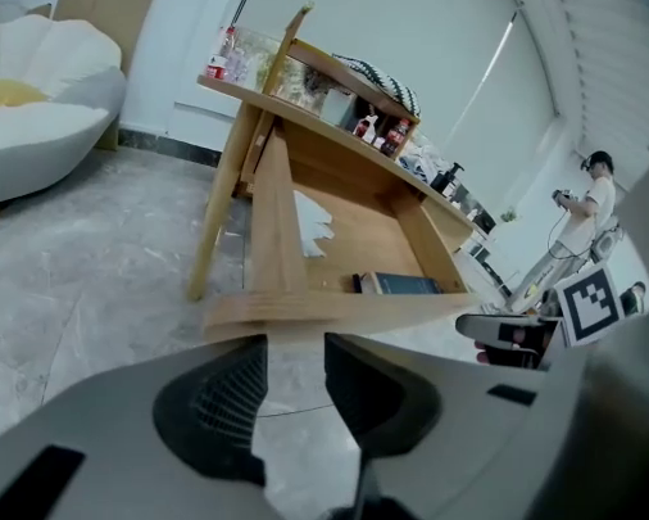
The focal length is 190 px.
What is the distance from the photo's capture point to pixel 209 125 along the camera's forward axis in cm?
72.9

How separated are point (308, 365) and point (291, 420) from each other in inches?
5.45

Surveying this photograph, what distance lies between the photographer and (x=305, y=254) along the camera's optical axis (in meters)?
0.23

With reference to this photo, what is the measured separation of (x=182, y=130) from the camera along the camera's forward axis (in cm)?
69.4

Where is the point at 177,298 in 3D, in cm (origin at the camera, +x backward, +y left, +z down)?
(-39.0, 35.1, 10.2)

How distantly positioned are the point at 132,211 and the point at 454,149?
2251mm

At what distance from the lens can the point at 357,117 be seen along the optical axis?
0.95 metres

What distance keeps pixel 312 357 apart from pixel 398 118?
1.14 metres

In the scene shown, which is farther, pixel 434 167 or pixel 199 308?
pixel 434 167

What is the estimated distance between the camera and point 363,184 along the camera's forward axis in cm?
43.4

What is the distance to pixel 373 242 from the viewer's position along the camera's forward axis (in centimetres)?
33.8

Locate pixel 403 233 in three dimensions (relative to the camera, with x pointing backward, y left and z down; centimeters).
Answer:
(-43.1, -18.0, -5.9)

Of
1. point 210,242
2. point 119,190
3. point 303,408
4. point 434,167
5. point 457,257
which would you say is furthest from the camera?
point 457,257

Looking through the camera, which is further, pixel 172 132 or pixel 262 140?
pixel 172 132

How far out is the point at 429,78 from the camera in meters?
0.97

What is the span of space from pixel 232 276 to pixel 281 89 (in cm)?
113.4

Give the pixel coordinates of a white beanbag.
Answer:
(3, 105)

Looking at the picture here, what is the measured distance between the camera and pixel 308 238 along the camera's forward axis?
0.787 ft
